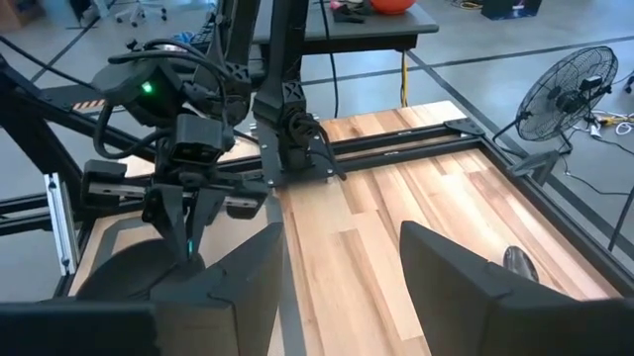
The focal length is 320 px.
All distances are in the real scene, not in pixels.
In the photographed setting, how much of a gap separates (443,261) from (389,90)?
2627mm

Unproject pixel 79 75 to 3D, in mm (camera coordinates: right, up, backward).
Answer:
(-2226, 994, -3009)

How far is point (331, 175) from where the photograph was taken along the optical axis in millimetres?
569

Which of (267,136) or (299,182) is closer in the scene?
(299,182)

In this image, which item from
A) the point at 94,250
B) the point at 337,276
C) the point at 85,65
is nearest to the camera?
the point at 337,276

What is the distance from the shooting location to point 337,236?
1.623ft

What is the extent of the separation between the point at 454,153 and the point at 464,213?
6.05 inches

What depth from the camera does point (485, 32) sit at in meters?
3.34

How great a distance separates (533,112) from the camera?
1.68m

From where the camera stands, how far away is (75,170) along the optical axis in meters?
0.49

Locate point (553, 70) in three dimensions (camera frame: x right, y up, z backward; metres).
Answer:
(1.181, 0.542, -1.568)

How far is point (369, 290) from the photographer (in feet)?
1.41

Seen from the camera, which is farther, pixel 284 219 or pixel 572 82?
pixel 572 82

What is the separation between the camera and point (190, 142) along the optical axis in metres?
0.31

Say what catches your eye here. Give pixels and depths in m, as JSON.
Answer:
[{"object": "spoon", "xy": [517, 261], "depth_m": 0.417}, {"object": "bowl", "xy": [130, 267], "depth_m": 0.396}]

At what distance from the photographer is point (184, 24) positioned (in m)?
3.88

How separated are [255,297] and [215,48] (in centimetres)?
38.8

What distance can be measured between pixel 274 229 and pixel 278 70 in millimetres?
415
